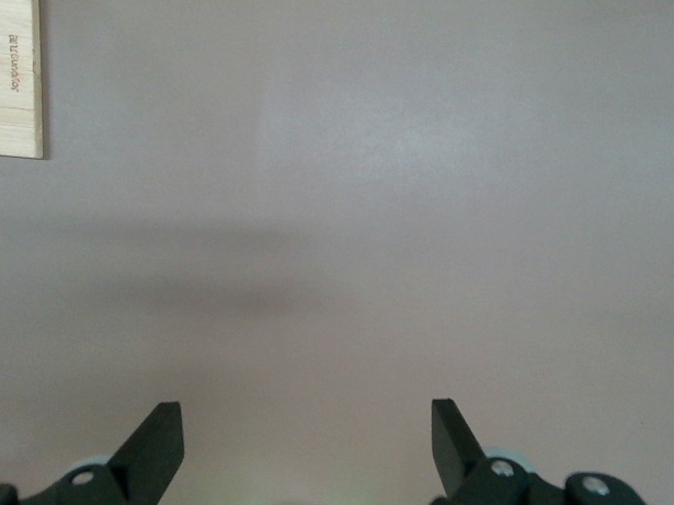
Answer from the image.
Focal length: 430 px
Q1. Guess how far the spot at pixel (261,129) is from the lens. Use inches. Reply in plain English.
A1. In camera coordinates, the spot at pixel (261,129) has a depth of 23.3 inches.

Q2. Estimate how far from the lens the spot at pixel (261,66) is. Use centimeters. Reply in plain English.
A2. The estimated depth of the spot at pixel (261,66) from the camera is 57.5 centimeters.

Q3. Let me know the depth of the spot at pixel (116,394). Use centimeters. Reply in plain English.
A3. Measured from the camera, the spot at pixel (116,394) is 65.8 centimeters away.

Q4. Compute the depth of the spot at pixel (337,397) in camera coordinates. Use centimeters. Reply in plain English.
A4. The distance between the lens and the spot at pixel (337,397) is 66.9 centimeters.

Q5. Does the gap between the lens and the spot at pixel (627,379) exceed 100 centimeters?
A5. no

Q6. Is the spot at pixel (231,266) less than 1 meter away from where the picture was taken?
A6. yes

